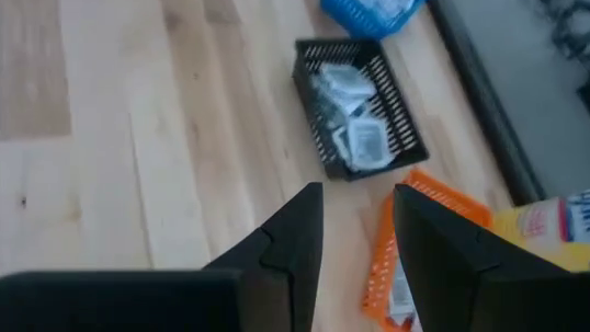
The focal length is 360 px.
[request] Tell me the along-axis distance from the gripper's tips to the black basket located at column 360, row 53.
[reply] 33.0 centimetres
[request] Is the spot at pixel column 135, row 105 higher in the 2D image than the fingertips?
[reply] Yes
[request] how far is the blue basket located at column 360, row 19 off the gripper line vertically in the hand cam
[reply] Up: 3.6 centimetres
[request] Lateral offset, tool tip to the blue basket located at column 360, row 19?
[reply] Right: 3.2 centimetres
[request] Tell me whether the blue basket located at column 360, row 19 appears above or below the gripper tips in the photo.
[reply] Above
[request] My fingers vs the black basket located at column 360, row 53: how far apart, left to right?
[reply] Right: 2.9 centimetres
